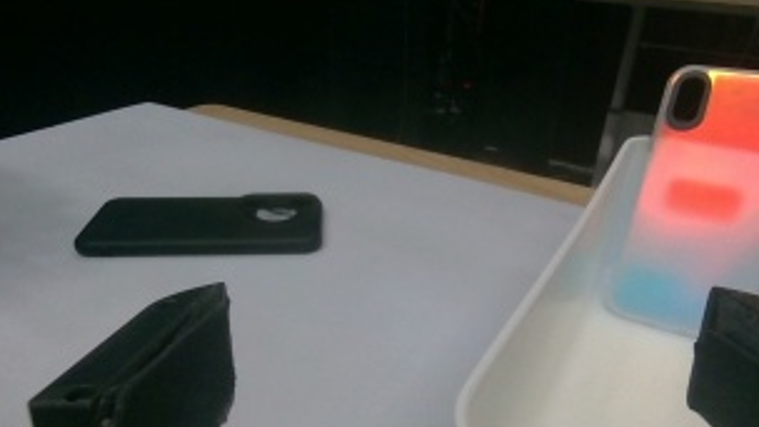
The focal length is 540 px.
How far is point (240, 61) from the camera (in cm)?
155.1
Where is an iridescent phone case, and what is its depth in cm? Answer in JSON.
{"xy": [717, 196], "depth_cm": 30.0}
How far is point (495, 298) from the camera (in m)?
0.336
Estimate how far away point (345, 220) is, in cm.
41.8
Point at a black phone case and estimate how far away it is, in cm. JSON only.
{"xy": [200, 223], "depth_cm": 38.5}
